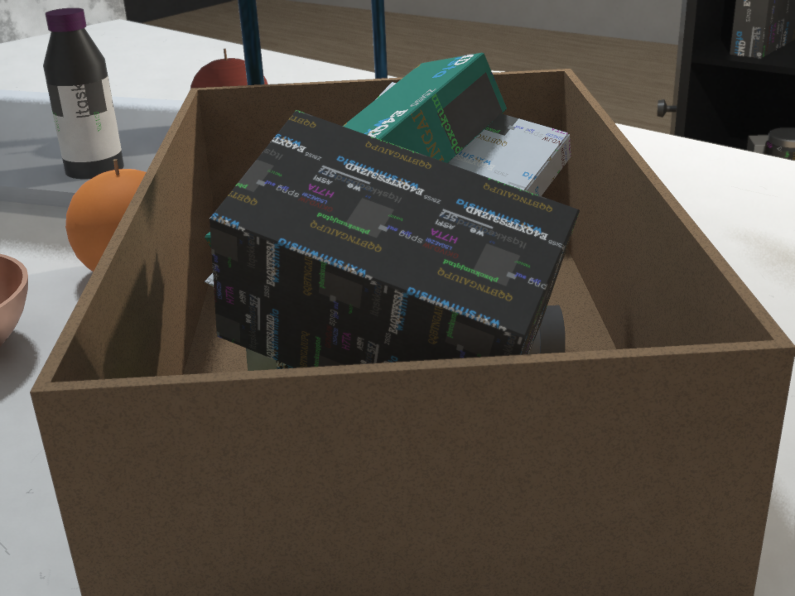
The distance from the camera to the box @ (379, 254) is 13.9 inches.
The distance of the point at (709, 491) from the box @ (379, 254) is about 5.9 inches.
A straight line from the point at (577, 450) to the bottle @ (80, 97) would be 23.2 inches long.
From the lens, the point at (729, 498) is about 14.3 inches away.
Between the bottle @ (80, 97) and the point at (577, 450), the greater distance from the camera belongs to the bottle @ (80, 97).
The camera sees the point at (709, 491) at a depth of 14.2 inches.
